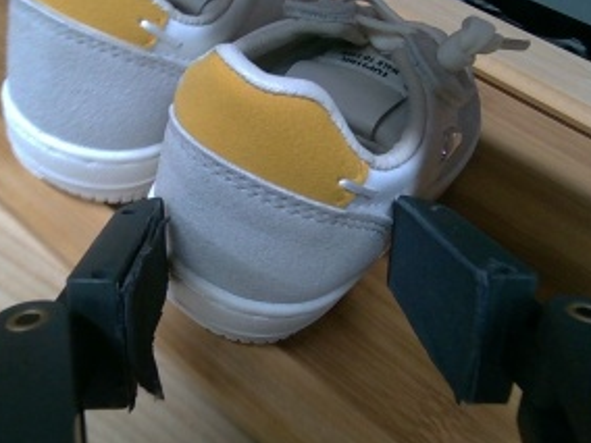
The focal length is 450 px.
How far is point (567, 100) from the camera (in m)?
0.239
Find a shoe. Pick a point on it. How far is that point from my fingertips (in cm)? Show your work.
Where the fingertips would meet: at (278, 223), depth ≈ 11.2 cm
Shoe: at (325, 123), depth ≈ 7.9 cm
Forward = object depth − fingertip depth = 7.9 − 11.2 = -3.3 cm
Right of the fingertips ≈ 0.6 cm
Down from the fingertips ≈ -1.9 cm
Distance = √(forward² + right² + down²) = √((-3.3)² + 0.6² + (-1.9)²) = 3.9 cm
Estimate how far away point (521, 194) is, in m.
0.189
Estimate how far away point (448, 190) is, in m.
0.184
